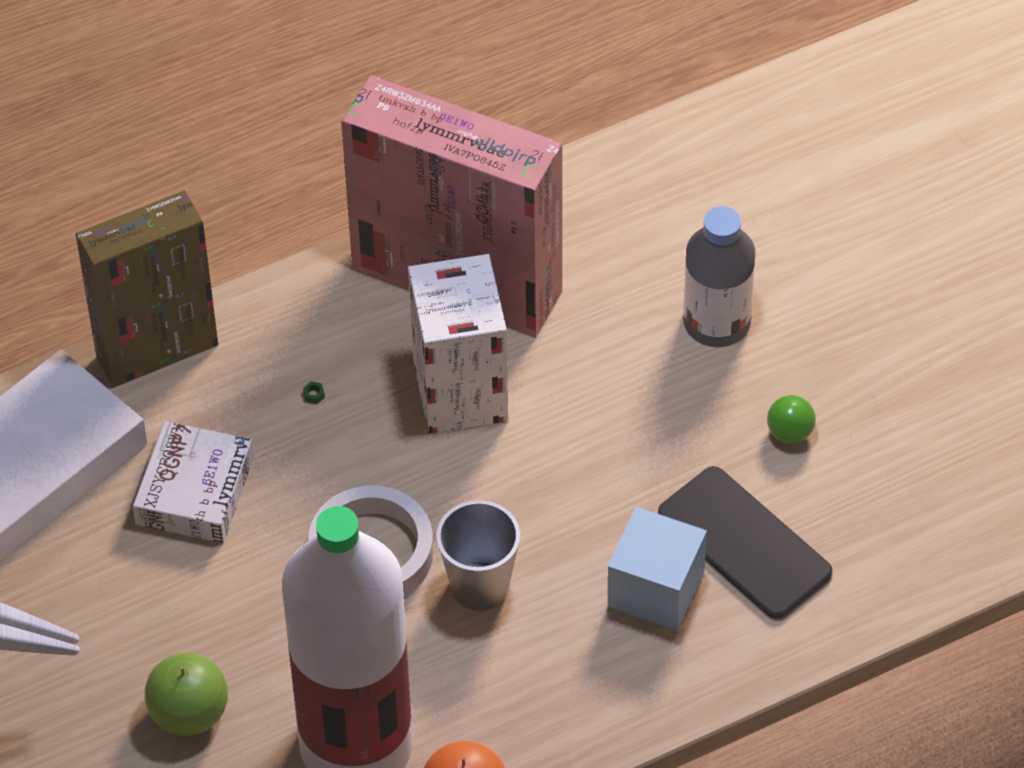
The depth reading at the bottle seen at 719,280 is 3.18 meters.
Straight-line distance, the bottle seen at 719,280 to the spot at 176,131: 1.33 meters.
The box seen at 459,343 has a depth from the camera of 3.11 meters.
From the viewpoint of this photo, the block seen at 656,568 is 3.06 meters away.
